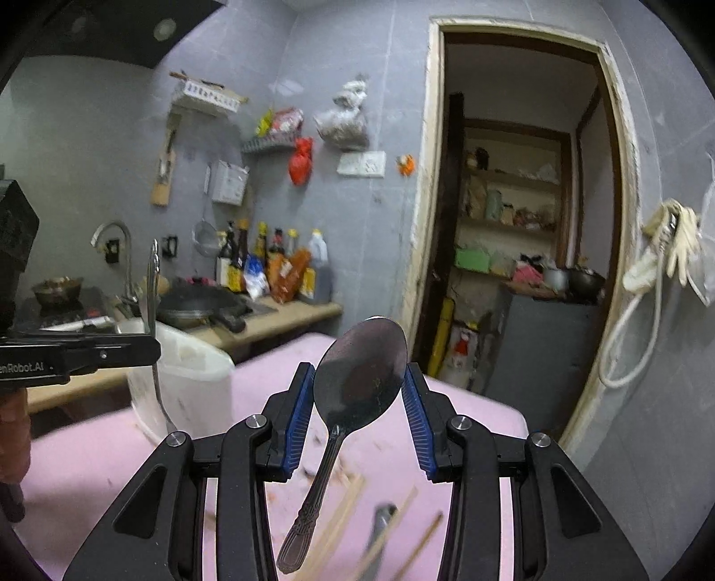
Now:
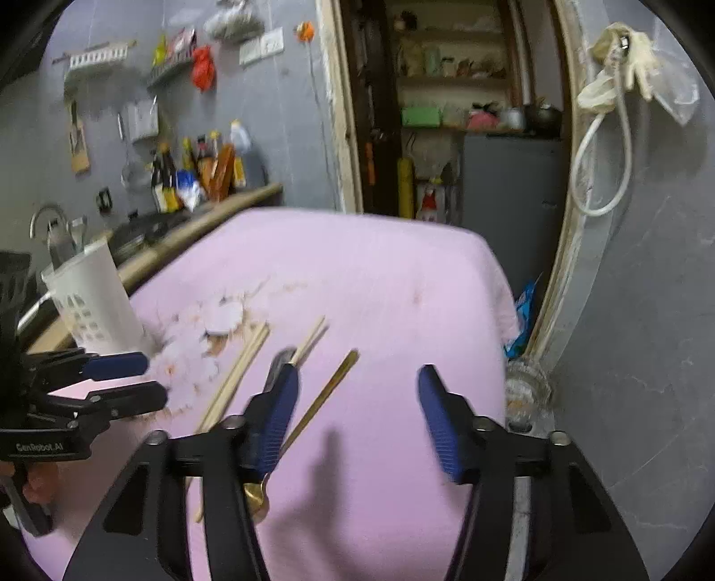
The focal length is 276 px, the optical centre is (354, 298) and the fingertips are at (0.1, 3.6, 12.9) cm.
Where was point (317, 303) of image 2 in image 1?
[406, 469]
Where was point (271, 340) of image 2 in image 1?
[367, 491]
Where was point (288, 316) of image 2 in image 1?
[381, 473]
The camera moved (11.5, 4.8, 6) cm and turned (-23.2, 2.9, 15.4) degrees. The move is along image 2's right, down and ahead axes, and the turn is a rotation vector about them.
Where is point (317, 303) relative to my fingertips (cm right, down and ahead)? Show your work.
Match in image 1: (406, 469)
Lens distortion: too large to triangulate
Depth ≈ 26.9 cm
Right of the camera = (x - centre x) * depth / focal length = (317 - 354) * 26.9 / 276 = -3.6 cm
Down from the camera = (y - centre y) * depth / focal length = (303 - 298) * 26.9 / 276 = 0.5 cm
Offset = (right, down, depth) - fingertips = (-3.6, 0.5, 26.9) - (0.1, 3.6, 12.9) = (-3.7, -3.1, 14.0) cm
Between the fingers? no
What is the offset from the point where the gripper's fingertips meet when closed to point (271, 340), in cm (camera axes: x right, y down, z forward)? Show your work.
Match in image 1: (367, 491)
Lens distortion: too large to triangulate
Depth ≈ 23.4 cm
Right of the camera ≈ -7.4 cm
Down from the camera ≈ 3.7 cm
Offset = (right, down, depth) - fingertips = (-7.4, 3.7, 23.4) - (0.1, 3.6, 12.9) = (-7.5, 0.1, 10.5) cm
Between the fingers? no
